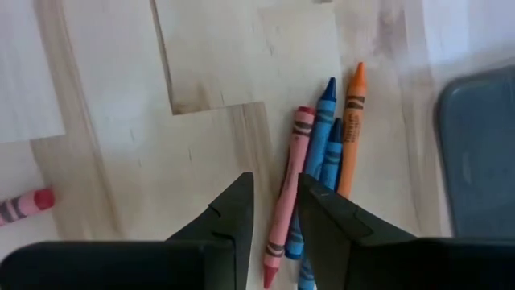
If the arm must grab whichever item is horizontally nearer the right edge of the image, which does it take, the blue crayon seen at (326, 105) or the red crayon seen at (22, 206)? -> the blue crayon
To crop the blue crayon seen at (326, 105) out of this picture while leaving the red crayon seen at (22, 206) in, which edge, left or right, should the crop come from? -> right
